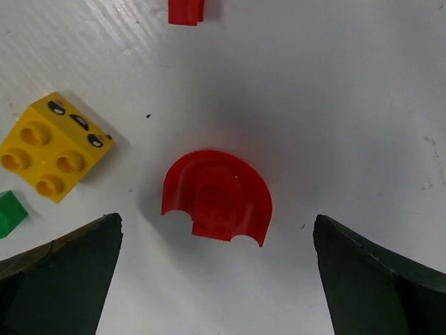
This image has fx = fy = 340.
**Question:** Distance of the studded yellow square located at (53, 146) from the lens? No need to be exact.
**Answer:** 13 cm

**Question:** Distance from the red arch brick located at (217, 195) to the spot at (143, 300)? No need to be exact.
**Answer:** 10 cm

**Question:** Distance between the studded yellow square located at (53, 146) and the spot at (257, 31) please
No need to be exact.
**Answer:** 9 cm

